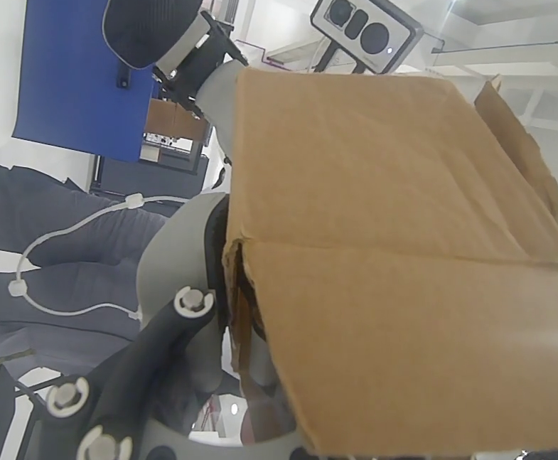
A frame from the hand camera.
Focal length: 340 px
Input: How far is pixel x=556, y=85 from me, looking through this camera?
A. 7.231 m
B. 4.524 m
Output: B. 4.524 m
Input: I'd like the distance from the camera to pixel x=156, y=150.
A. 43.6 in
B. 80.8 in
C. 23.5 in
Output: B. 80.8 in
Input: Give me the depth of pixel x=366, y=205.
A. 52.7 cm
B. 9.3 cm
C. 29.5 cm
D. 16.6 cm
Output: B. 9.3 cm
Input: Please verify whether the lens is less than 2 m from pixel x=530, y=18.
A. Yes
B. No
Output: B. No
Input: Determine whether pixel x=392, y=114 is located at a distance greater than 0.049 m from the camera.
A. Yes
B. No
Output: A. Yes
